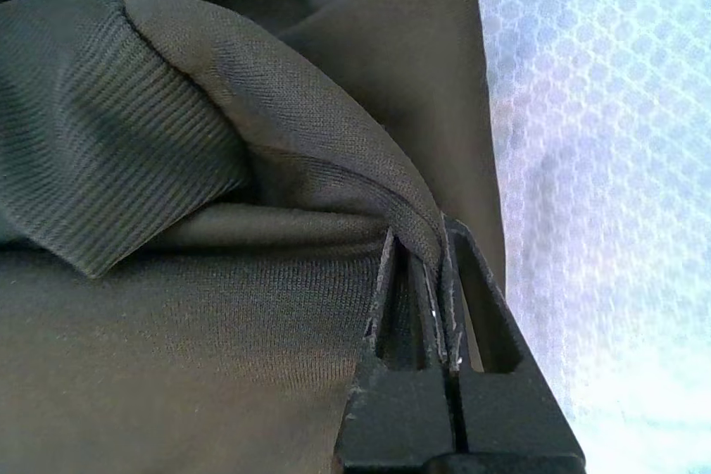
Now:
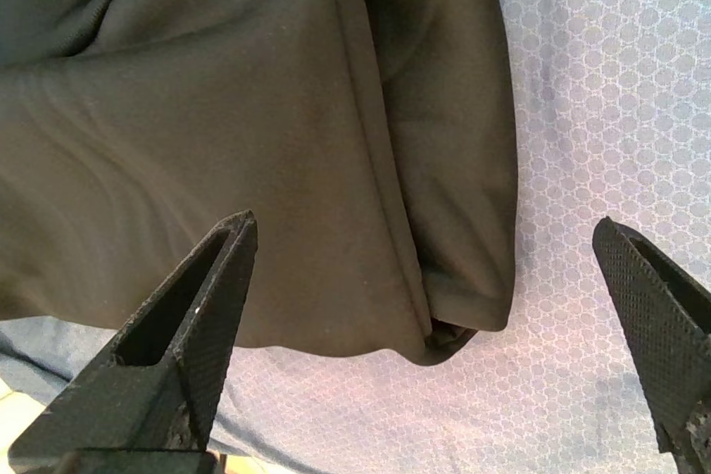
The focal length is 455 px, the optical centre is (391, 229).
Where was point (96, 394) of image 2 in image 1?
on the gripper
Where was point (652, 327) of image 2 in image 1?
on the gripper
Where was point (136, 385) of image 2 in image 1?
on the gripper
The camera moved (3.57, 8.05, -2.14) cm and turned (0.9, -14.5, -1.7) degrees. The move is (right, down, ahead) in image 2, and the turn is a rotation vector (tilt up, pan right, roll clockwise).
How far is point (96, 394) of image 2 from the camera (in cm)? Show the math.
In image 1: it moves with the camera, so can't triangulate
Depth ≈ 6.3 cm
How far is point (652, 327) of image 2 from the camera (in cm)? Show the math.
In image 1: it moves with the camera, so can't triangulate
Depth ≈ 8.9 cm
